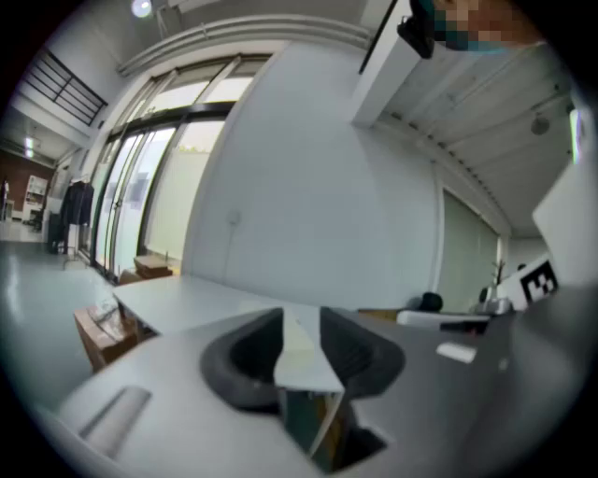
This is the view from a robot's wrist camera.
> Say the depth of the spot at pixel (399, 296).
I'd say 1.081 metres.
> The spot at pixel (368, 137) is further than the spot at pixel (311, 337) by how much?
About 0.652 metres further away.
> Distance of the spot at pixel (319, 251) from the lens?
It's 1.028 metres away.
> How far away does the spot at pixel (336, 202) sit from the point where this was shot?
It's roughly 1.066 metres from the lens.
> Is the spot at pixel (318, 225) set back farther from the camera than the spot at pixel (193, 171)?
No.
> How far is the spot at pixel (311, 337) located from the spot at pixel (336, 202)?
Best guess: 0.924 metres.
